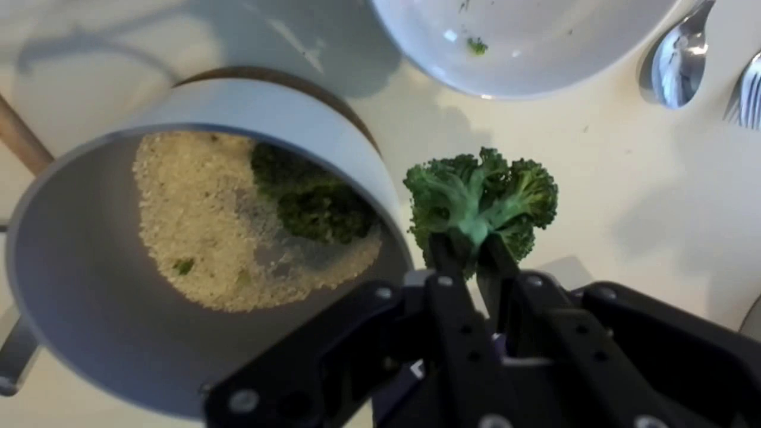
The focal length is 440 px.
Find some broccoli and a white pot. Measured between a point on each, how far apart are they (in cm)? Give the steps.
Broccoli: at (326, 214), depth: about 28.7 cm
White pot: at (151, 345), depth: about 29.0 cm
Difference across the image: about 14.5 cm
Depth difference = 29.0 - 28.7 = 0.3 cm
Total distance = sqrt(difference across the image^2 + depth difference^2) = sqrt(14.5^2 + 0.3^2) = 14.5 cm
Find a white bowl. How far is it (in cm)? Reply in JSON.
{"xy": [556, 39], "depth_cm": 27.1}
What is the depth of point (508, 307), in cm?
13.4
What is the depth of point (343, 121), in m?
0.244
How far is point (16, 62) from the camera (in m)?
0.271
